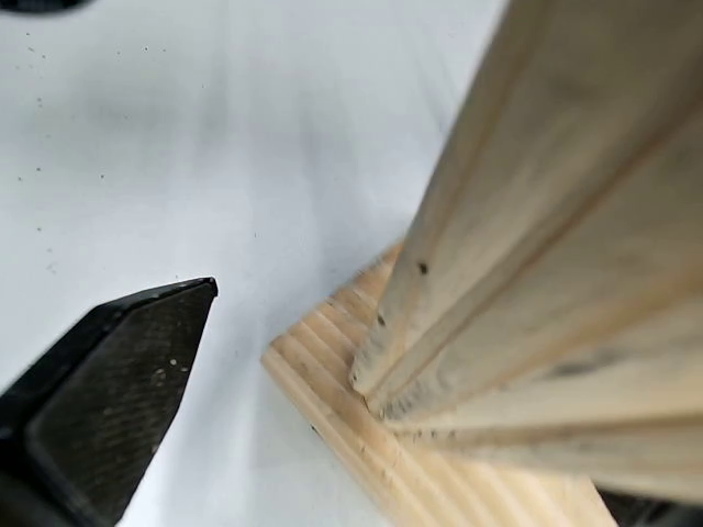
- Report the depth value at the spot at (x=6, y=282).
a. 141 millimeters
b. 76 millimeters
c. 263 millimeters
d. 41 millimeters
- a. 141 millimeters
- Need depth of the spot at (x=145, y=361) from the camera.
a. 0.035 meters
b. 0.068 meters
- b. 0.068 meters
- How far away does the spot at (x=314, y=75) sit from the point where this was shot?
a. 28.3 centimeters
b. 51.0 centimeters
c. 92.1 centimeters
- a. 28.3 centimeters
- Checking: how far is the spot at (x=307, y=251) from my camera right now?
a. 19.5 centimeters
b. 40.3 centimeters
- a. 19.5 centimeters
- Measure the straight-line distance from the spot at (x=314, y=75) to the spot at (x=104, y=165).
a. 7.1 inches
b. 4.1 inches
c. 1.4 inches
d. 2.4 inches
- a. 7.1 inches
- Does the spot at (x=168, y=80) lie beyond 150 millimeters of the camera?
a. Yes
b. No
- a. Yes
